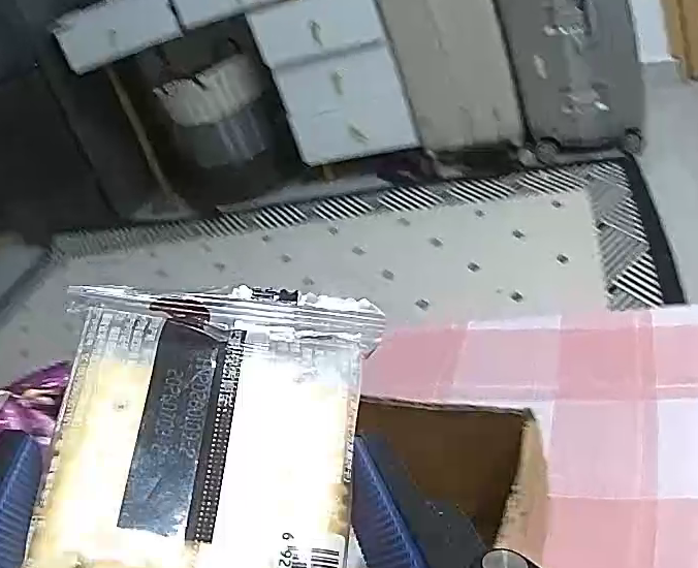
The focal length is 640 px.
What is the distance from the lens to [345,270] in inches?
75.93

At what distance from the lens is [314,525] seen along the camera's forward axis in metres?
0.113

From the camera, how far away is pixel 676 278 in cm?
148.7

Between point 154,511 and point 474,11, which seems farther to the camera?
point 474,11

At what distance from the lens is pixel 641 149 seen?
6.661 ft

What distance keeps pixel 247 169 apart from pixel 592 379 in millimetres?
2148

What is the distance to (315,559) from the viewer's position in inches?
4.34

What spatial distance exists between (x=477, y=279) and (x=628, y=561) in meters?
1.400

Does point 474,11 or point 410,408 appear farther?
point 474,11

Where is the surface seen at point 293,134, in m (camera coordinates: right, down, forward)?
(-0.213, -0.610, 2.557)

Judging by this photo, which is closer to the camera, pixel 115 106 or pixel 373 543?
pixel 373 543

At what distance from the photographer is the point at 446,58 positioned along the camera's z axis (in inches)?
82.22

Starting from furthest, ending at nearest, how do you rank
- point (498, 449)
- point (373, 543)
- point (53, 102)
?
point (53, 102) → point (498, 449) → point (373, 543)

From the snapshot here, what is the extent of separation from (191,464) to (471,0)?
2.128 m

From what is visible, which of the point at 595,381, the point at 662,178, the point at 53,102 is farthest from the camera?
the point at 53,102

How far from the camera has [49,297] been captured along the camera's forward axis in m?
2.283

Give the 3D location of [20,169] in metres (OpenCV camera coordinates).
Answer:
(-1.468, -0.532, 2.568)

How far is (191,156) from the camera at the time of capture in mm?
2498

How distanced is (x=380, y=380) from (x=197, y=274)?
168.7 cm

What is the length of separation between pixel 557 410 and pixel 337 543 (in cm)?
39.5

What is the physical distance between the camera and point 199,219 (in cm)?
255.3

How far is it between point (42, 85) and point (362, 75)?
1.288 metres

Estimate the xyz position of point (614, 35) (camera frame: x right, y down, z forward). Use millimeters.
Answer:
(920, -794, 1863)
